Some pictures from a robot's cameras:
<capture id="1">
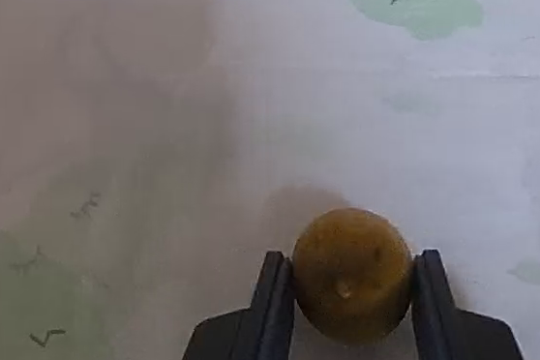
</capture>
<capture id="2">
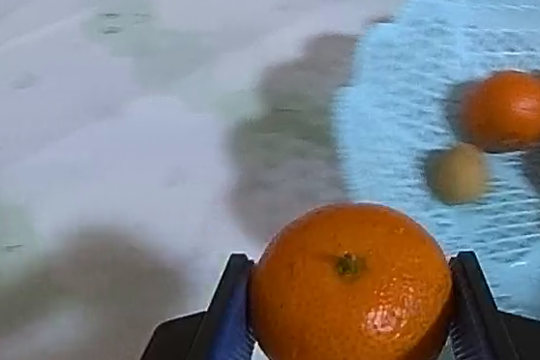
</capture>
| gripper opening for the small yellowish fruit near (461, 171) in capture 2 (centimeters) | 3 |
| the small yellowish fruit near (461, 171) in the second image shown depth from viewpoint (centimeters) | 25 |
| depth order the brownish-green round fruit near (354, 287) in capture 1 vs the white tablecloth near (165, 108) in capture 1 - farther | white tablecloth |
